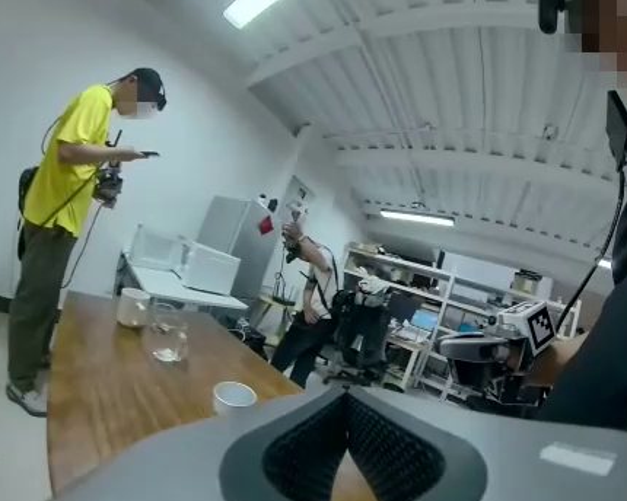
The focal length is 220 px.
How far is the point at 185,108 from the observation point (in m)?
1.757

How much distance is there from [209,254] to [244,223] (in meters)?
0.615

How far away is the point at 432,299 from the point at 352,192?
2.310 m

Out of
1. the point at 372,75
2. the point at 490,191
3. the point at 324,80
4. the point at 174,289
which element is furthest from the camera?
the point at 490,191

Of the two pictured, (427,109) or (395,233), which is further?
(395,233)

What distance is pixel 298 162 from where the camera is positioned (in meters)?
2.648

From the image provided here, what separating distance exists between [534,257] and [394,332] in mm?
2774

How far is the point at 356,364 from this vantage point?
1.957m

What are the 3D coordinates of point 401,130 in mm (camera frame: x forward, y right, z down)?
(2131, 917, -1332)

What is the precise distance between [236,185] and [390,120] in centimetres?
176.9

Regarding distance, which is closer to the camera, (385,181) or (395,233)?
(385,181)

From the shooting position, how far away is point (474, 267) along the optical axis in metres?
4.396

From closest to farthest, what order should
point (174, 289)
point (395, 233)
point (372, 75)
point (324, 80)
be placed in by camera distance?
1. point (174, 289)
2. point (372, 75)
3. point (324, 80)
4. point (395, 233)

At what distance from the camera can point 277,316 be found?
268.5 centimetres

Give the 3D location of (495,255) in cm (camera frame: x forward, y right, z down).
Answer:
(294.1, 301.7, 1.9)

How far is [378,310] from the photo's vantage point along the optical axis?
204.2 cm

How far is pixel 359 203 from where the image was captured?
4.147 metres

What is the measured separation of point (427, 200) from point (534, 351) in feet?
11.697

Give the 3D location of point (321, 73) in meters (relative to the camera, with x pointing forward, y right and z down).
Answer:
(1.879, 0.032, -1.748)

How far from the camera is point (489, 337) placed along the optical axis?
0.241 metres

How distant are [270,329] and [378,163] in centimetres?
250.9

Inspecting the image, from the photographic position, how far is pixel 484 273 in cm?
417.6

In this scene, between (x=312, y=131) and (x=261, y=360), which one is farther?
(x=312, y=131)
